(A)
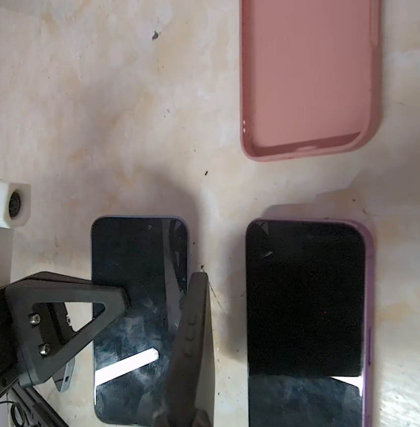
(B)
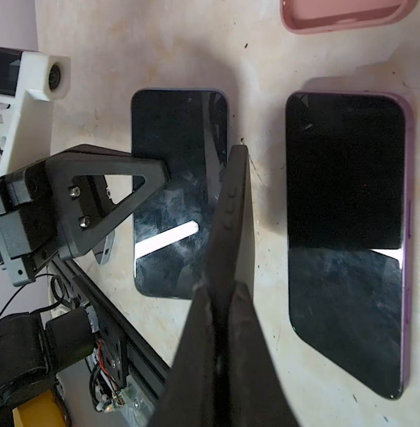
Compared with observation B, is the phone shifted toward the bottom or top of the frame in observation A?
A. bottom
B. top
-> A
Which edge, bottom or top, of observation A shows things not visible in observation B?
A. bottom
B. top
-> B
